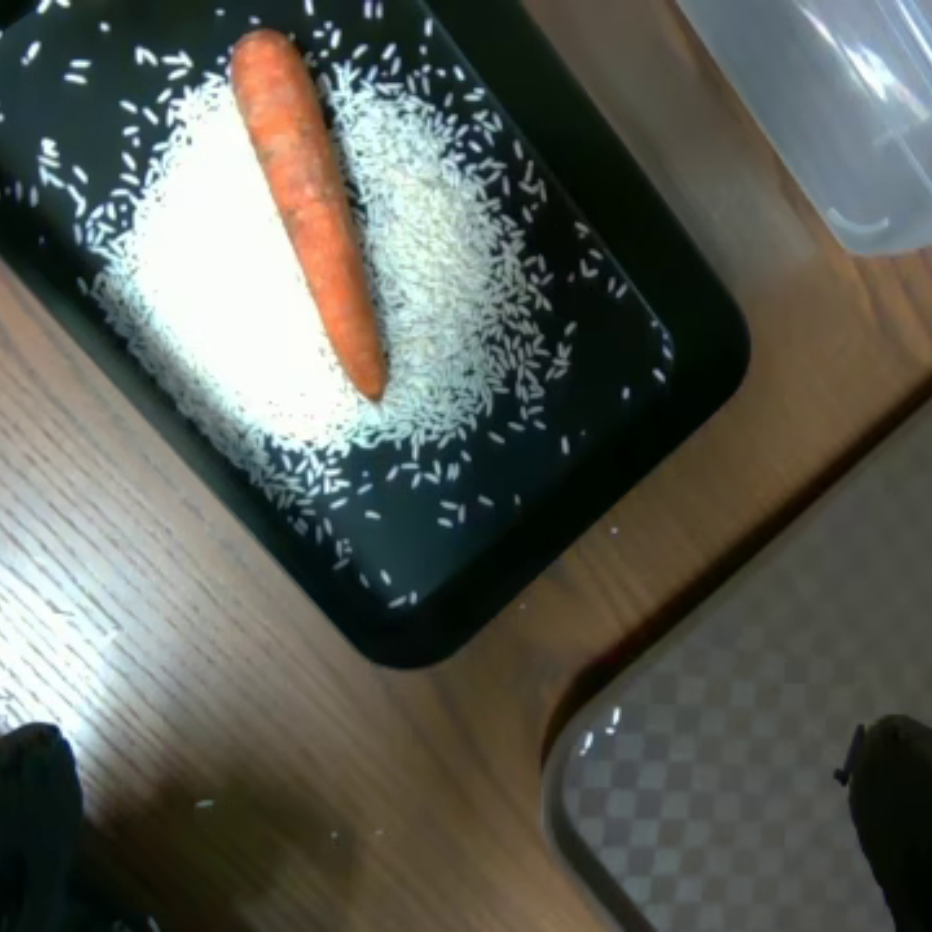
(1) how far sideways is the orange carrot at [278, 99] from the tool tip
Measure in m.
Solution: Something like 0.061 m left.
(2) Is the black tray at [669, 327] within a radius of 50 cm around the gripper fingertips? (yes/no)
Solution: Yes.
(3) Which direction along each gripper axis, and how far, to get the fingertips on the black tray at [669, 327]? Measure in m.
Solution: It's 0.085 m right, 0.027 m down and 0.262 m forward in the gripper's frame.
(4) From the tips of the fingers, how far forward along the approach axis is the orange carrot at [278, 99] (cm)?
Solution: 23.4 cm along the approach axis.
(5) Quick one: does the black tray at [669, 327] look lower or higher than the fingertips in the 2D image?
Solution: In the 2D image, the black tray at [669, 327] appears higher than the fingertips.
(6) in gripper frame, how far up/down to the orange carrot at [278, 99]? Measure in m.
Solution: Shift 0.060 m up.
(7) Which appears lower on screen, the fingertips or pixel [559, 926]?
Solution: Pixel [559, 926] is lower in the image.
